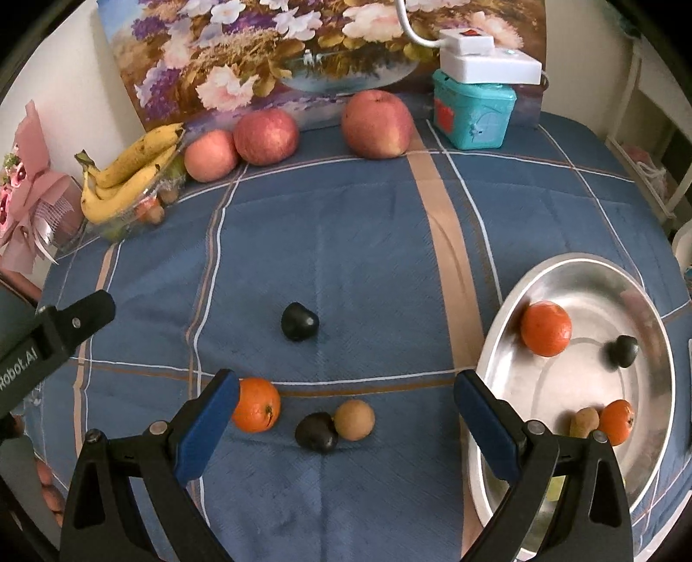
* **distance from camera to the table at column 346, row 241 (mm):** 204
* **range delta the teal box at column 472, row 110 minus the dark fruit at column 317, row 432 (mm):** 53
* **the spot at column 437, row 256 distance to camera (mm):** 184
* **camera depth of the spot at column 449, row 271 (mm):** 179
